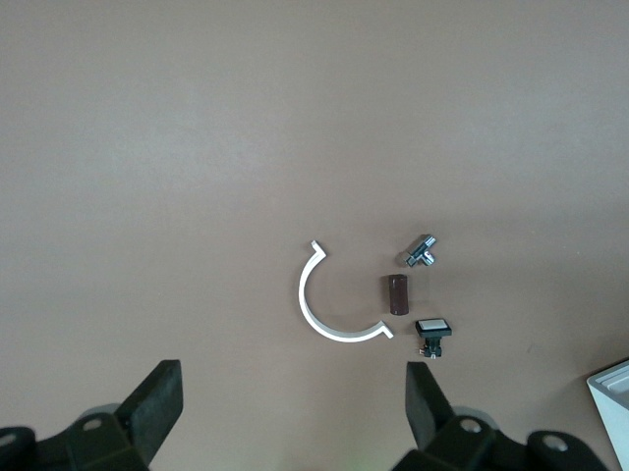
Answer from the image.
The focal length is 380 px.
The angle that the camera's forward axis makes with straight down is 8°.
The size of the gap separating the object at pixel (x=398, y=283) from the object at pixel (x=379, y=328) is 20 mm.
